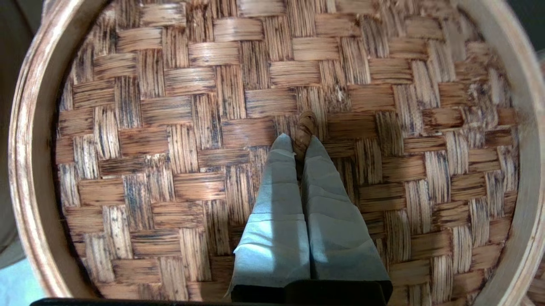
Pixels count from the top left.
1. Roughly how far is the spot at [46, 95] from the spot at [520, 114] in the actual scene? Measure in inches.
9.7
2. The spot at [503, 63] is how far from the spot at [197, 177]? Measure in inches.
6.8
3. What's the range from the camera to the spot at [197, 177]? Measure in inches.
5.5
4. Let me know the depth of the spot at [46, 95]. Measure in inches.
5.3
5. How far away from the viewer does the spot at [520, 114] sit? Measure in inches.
5.9
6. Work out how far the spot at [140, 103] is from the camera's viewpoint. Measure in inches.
5.5
